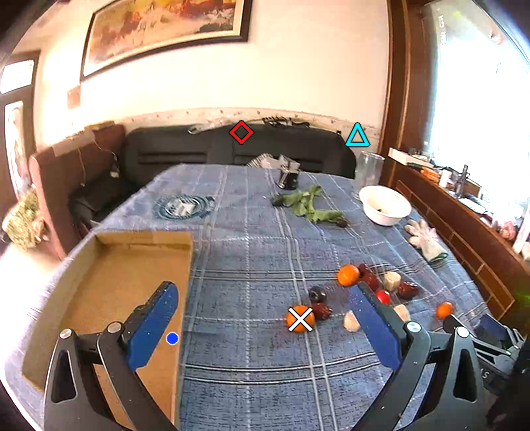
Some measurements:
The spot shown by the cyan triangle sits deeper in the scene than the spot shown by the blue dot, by 1245 mm.
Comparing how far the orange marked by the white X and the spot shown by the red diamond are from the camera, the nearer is the orange marked by the white X.
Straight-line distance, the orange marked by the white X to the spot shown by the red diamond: 1349 mm.
